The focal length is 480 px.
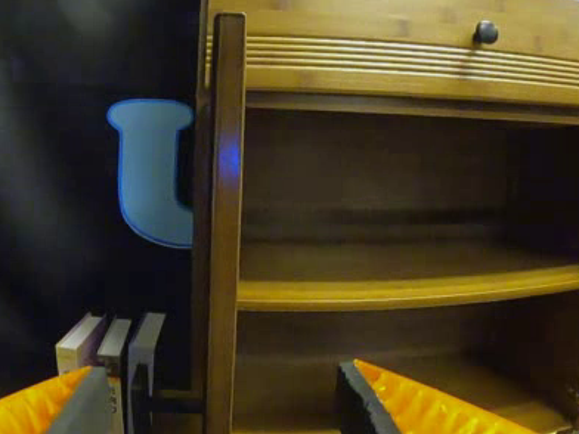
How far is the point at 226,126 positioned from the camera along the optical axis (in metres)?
0.162

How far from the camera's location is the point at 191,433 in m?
0.705

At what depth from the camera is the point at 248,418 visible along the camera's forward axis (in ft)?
2.312

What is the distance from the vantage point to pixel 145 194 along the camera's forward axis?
81.0 cm

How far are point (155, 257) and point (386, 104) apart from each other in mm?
553

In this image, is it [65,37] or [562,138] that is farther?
[65,37]

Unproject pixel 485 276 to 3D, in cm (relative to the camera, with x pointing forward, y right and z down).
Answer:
(54.8, 24.2, 9.0)

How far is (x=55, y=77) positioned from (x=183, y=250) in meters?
0.435

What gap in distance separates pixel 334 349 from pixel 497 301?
1.102ft

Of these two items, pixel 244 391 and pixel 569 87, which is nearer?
pixel 569 87

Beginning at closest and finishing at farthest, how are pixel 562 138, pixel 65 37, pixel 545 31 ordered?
pixel 545 31 < pixel 562 138 < pixel 65 37

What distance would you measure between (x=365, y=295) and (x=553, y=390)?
0.458 meters

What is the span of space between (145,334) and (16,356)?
41.9cm

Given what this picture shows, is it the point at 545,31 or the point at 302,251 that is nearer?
the point at 545,31

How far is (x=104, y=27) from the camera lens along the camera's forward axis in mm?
757

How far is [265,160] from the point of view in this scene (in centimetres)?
75.2

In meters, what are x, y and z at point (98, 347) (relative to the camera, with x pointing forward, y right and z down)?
(0.631, -0.270, 0.227)

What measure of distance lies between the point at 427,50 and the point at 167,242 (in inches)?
22.76

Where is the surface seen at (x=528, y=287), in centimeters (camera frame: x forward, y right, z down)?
(49.8, 27.8, 10.1)

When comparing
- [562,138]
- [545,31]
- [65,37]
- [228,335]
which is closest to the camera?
[228,335]

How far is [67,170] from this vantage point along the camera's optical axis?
0.782 meters

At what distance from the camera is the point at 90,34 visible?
2.474ft

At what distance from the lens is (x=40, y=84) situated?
74.7cm
